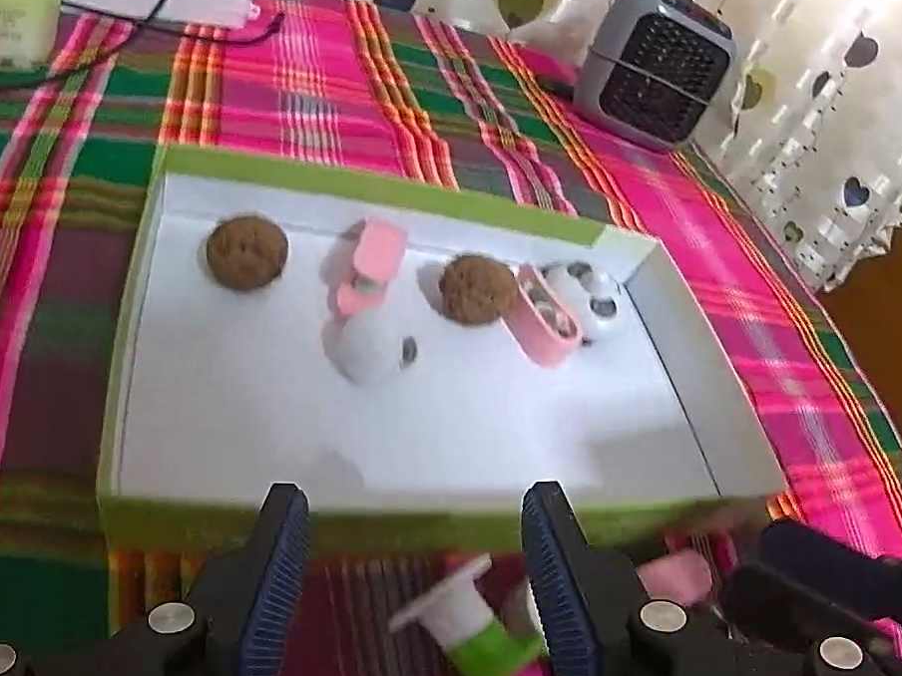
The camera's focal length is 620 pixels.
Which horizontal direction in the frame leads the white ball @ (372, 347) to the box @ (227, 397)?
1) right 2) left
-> 2) left
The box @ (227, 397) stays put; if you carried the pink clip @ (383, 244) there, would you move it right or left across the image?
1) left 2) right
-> 1) left
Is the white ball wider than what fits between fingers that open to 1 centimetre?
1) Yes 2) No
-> 1) Yes
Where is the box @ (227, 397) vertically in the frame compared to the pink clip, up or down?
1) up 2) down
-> 2) down
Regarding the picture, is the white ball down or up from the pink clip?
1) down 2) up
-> 1) down
